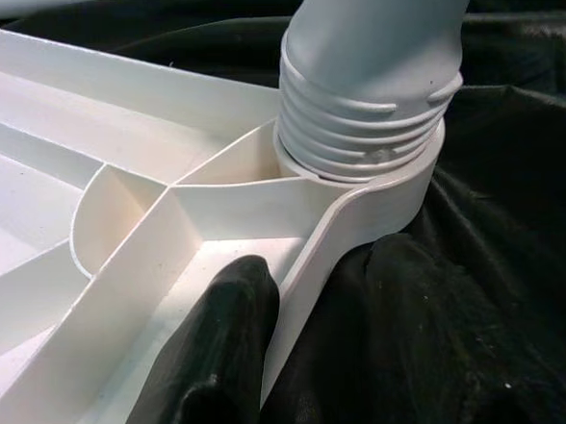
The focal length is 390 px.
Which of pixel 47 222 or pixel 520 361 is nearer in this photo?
pixel 520 361

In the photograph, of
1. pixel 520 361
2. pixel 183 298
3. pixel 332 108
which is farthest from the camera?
pixel 183 298

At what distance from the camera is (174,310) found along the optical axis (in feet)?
0.43

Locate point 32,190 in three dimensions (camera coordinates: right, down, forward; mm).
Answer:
(-114, -10, 180)

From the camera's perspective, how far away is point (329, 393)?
0.348ft

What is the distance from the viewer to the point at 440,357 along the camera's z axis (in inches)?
2.39

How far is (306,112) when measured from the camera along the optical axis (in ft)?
0.34

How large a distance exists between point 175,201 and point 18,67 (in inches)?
7.09

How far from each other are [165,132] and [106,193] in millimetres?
61

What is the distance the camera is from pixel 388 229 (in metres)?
0.14

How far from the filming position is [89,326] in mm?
113

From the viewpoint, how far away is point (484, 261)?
0.14m

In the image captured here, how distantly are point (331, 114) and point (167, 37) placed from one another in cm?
17.3

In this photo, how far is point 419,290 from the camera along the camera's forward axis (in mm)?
70

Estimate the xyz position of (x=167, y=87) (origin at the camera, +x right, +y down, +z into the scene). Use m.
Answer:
(-0.054, -0.059, 0.186)

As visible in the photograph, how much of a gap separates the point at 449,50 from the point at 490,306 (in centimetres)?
6.1

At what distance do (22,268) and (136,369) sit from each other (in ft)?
0.16

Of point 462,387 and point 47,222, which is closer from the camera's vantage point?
point 462,387

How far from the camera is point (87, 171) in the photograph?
0.542ft

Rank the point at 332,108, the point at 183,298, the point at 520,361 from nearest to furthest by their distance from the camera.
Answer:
the point at 520,361 → the point at 332,108 → the point at 183,298

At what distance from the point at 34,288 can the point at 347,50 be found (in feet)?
0.40

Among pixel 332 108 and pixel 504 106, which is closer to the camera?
pixel 332 108

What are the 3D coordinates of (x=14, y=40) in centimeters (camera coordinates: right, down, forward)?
(-15.0, -9.6, 22.2)
